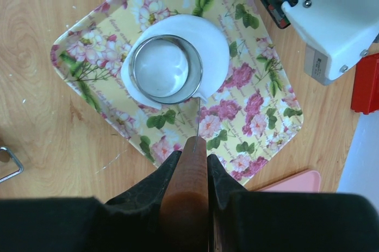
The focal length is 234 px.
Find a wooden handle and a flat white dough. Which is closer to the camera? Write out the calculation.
Wooden handle: pixel (185, 185), depth ≈ 9.5 cm
Flat white dough: pixel (215, 45), depth ≈ 26.9 cm
Depths: 9.5 < 26.9
Answer: wooden handle
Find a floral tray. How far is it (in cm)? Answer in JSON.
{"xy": [259, 120], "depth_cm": 34.8}
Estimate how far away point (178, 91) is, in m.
0.271
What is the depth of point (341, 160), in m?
0.487
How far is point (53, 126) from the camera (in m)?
0.236
